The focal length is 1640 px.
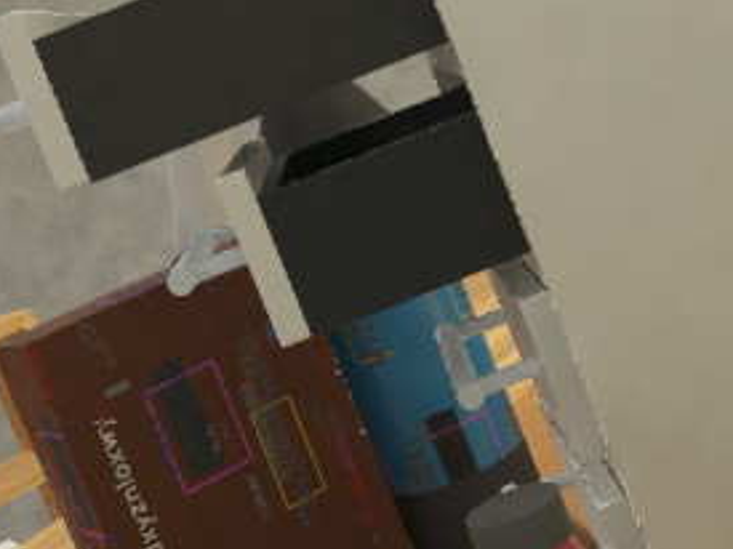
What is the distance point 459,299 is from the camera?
91.4 centimetres

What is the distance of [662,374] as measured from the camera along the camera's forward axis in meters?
0.614

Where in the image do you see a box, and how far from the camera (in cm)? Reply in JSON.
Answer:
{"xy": [206, 481], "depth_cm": 84.9}

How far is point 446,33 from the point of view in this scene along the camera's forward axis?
0.607 meters

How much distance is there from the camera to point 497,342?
1.385m

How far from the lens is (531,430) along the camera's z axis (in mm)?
1093

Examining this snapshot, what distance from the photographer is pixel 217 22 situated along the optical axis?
614 millimetres

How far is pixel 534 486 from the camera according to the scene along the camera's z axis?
50.7cm

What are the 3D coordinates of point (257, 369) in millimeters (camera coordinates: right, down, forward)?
(-57, 49, 866)

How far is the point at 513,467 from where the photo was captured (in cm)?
91.9
